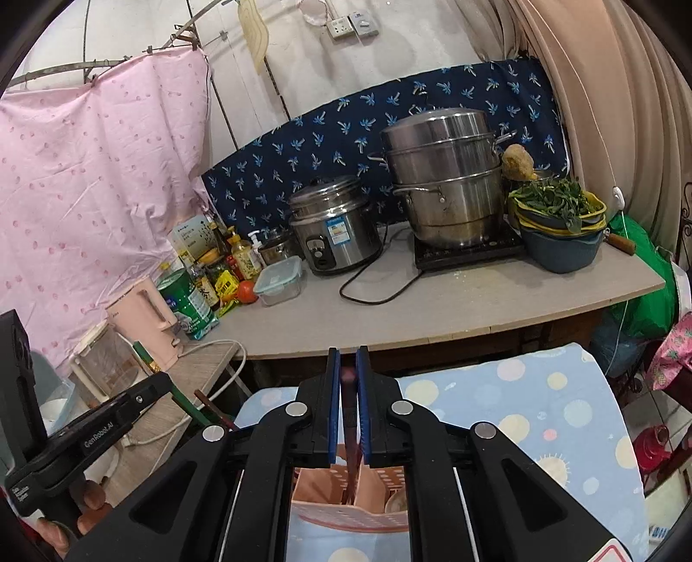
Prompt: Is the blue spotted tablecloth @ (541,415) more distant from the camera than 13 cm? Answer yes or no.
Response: Yes.

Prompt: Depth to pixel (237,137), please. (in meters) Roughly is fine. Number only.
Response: 0.98

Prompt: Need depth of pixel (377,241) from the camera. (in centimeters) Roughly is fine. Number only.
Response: 81

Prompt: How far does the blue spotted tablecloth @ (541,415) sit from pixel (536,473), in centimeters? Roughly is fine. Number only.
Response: 34

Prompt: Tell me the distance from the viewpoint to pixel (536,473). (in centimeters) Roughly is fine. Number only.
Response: 4

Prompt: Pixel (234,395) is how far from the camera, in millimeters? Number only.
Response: 675

